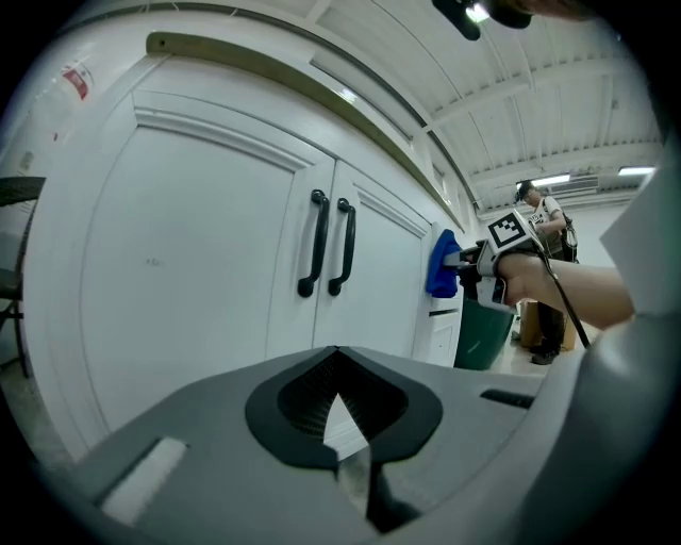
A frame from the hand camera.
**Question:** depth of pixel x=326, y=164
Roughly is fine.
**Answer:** about 19cm

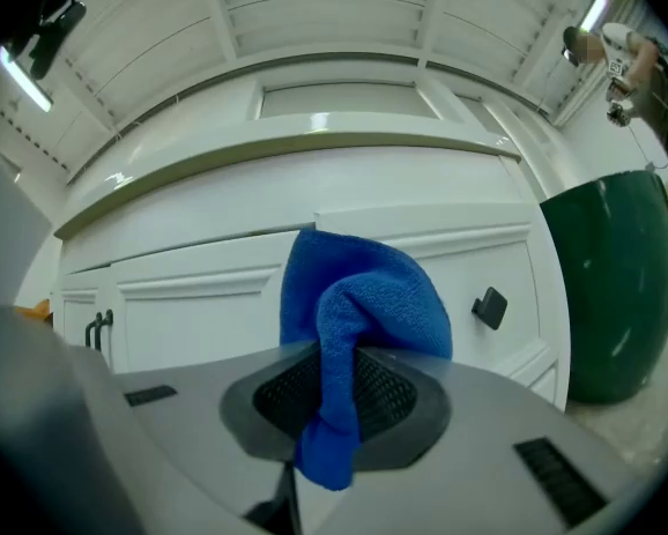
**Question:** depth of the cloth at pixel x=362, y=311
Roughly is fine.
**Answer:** about 9cm

